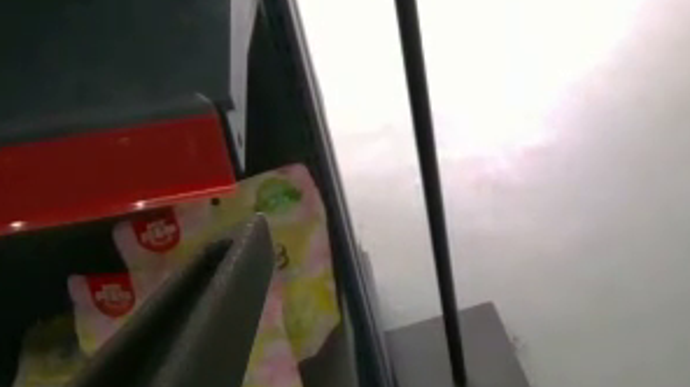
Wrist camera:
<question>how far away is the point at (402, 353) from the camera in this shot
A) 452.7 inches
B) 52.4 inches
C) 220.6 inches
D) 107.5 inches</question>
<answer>B)</answer>
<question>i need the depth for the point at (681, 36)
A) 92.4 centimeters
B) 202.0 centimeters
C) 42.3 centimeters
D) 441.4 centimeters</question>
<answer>B)</answer>
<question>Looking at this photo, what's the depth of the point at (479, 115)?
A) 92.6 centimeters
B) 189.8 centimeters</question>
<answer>B)</answer>
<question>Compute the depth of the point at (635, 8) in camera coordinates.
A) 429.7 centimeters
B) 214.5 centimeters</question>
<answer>B)</answer>
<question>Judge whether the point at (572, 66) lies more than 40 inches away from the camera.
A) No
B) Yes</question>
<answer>B)</answer>
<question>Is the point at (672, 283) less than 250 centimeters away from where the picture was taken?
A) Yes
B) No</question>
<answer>A)</answer>
